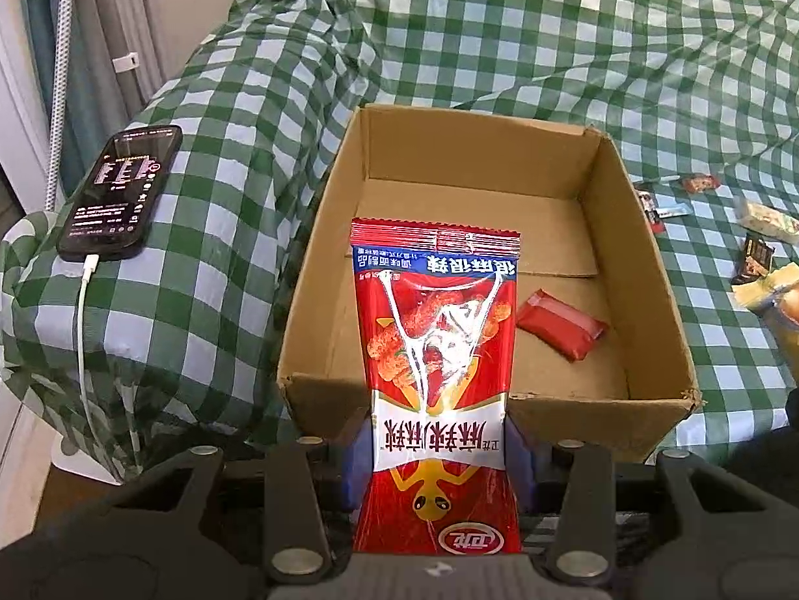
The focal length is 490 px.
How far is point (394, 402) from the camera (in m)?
0.145
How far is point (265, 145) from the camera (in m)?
0.434
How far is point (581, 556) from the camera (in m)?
0.060
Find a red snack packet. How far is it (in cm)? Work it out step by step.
Location: (435, 382)
Opposite edges: (366, 386), (509, 386)
Span in pixels = 509 - 366 = 143 px
Real span ~ 4.4 cm
Depth = focal length * real span / span in pixels = 490 * 4.4 / 143 = 15.1 cm
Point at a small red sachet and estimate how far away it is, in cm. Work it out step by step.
Location: (560, 322)
Opposite edges: (525, 301), (594, 347)
Span in pixels = sqrt((594 - 525)**2 + (347 - 301)**2) = 83 px
Real span ~ 7.8 cm
Depth = focal length * real span / span in pixels = 490 * 7.8 / 83 = 46.0 cm
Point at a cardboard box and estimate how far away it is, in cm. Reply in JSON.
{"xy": [644, 270], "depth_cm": 39.4}
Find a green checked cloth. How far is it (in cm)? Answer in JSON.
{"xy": [555, 18], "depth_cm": 66.4}
